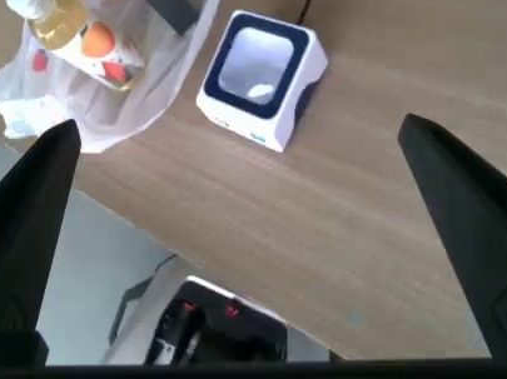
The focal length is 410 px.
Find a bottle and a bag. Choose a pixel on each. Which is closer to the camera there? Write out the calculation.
Bottle: pixel (73, 34), depth ≈ 43.0 cm
Bag: pixel (43, 93), depth ≈ 48.0 cm
Compare the depths: 43.0 < 48.0
Closer to the camera: bottle
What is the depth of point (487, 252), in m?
0.09
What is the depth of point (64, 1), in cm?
42.1
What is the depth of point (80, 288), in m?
1.33
